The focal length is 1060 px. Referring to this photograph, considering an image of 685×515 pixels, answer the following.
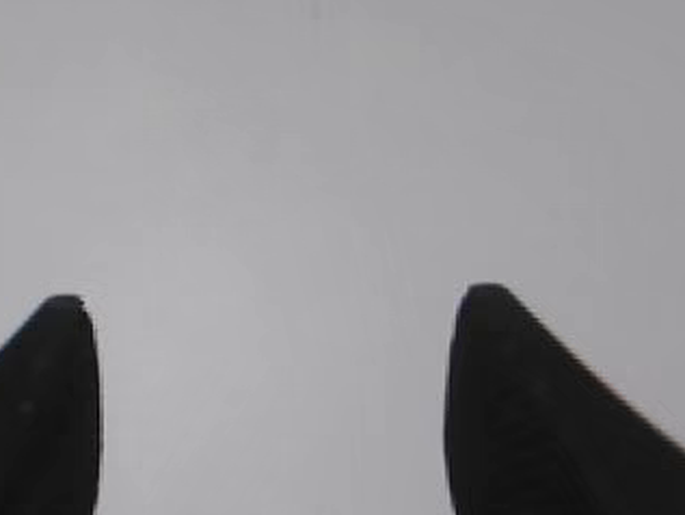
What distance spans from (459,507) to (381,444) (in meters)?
0.23

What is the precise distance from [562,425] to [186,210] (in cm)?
30.2

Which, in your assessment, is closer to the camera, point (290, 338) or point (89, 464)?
point (89, 464)

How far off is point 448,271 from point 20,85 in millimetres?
186

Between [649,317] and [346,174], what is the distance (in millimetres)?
113

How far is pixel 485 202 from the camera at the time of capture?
0.37 meters

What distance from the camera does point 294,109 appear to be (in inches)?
15.60

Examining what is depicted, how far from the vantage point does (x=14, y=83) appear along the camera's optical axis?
413 millimetres

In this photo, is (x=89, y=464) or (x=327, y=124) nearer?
(x=89, y=464)

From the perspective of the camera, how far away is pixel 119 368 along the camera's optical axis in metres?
0.36

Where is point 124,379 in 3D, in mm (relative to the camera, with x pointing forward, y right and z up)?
(360, -74, -41)

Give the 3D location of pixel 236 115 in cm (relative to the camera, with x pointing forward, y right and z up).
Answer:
(39.7, -4.0, 5.4)

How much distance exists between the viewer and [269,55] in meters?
0.41

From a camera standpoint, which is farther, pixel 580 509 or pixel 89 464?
pixel 89 464

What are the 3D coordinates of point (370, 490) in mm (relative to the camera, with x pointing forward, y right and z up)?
(339, 8, -71)

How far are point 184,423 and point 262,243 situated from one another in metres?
0.07

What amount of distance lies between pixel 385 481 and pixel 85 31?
0.704 ft

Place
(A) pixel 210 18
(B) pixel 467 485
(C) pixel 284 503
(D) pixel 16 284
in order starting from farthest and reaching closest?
(A) pixel 210 18, (D) pixel 16 284, (C) pixel 284 503, (B) pixel 467 485

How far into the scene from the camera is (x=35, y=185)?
0.39 metres

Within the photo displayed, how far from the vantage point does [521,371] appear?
99mm

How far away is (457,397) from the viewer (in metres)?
0.12

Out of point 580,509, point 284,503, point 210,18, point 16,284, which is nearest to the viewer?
point 580,509

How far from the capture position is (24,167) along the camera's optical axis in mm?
397
